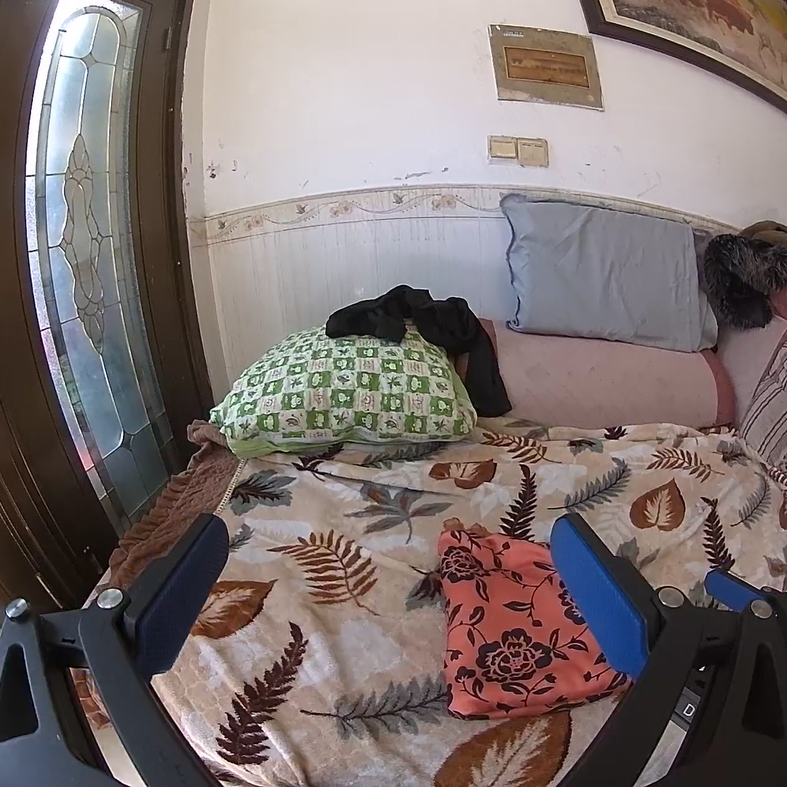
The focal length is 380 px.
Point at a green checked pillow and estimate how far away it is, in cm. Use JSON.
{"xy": [345, 394], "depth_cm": 71.7}
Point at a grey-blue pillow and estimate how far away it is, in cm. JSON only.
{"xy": [605, 271], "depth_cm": 81.5}
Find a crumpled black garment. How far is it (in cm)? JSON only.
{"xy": [420, 328], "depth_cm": 86.0}
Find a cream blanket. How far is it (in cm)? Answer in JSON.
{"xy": [326, 662], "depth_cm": 35.2}
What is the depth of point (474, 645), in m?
0.332
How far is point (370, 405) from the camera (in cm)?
71.8
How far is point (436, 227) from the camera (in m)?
0.978
